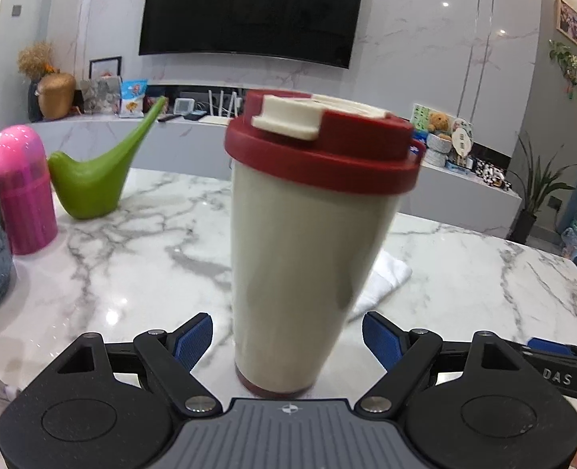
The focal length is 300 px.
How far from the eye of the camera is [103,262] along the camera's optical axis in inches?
11.09

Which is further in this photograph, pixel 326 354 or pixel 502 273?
pixel 502 273

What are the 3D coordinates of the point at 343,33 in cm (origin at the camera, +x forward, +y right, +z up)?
(124.5, 27.7, 101.7)

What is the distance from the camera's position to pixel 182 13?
1.229 meters

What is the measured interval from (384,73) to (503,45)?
84.4 cm

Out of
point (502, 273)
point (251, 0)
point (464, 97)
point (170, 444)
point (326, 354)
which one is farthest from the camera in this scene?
point (464, 97)

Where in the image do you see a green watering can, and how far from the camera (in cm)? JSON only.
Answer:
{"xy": [95, 179], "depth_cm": 32.5}

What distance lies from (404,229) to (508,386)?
0.426 m

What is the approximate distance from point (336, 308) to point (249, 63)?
165.2 cm

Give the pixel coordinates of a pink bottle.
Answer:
(21,190)

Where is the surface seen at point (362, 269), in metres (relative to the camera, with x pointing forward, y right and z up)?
(0.129, 0.033, -0.015)

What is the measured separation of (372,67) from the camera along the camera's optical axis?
1395 mm

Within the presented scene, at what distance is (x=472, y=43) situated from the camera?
120.6 cm

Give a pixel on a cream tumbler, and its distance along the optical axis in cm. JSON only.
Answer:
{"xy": [303, 266], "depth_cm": 11.8}

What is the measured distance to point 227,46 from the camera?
1333 mm

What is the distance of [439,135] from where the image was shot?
1408 millimetres

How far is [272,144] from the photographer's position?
0.311ft

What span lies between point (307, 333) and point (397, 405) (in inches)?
3.40

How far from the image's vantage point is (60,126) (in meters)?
1.438

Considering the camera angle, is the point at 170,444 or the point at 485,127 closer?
the point at 170,444
